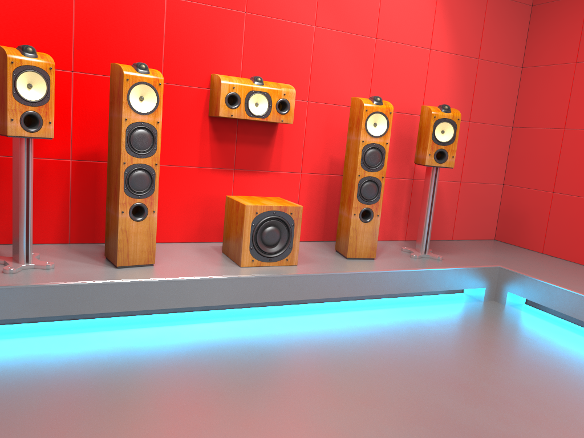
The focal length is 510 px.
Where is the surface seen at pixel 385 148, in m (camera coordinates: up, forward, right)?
(0.45, 3.21, 0.59)

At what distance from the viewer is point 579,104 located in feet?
12.6

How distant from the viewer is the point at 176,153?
10.5 ft

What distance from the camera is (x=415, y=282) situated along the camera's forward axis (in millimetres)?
3200

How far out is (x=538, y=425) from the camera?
1.95m

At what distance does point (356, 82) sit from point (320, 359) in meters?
2.11

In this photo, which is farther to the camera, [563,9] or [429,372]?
[563,9]

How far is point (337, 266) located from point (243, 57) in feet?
4.82

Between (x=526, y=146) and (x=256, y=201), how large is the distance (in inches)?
101

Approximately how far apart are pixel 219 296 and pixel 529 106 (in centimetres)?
315

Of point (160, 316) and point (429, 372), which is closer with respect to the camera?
point (429, 372)

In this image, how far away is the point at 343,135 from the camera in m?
3.68

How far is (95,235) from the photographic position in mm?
3079

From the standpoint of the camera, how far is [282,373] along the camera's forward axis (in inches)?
85.6

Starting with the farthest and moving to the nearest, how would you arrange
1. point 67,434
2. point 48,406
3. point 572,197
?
point 572,197
point 48,406
point 67,434

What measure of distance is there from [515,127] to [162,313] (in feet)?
11.0

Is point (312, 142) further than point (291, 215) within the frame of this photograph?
Yes

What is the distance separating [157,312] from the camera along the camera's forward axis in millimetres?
2723

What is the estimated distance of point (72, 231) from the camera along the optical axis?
3.02 meters

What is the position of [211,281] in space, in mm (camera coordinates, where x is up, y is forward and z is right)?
(-322, 2610, -413)

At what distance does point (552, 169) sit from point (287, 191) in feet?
7.11

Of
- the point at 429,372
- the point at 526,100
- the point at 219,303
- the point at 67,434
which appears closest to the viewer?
the point at 67,434

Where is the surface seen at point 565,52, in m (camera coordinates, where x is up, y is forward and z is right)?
(1.29, 3.94, 2.13)
